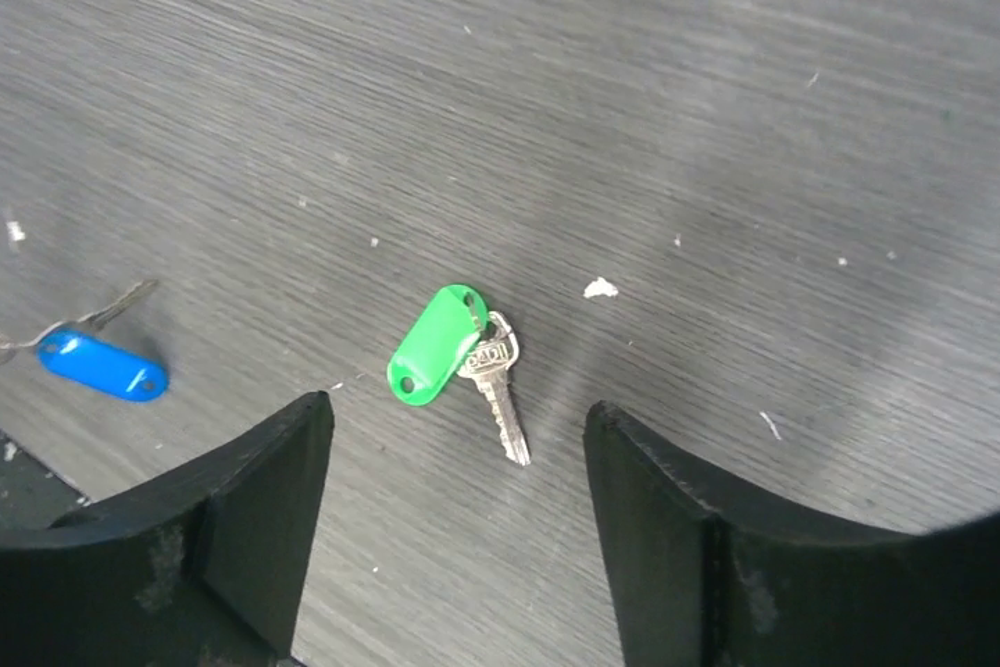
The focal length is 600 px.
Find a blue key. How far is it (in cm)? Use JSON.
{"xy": [75, 355], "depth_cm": 23.3}
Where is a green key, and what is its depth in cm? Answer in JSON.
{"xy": [439, 339], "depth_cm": 20.8}
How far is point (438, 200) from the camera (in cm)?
20.9
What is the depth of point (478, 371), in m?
0.205
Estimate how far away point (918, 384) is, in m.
0.164
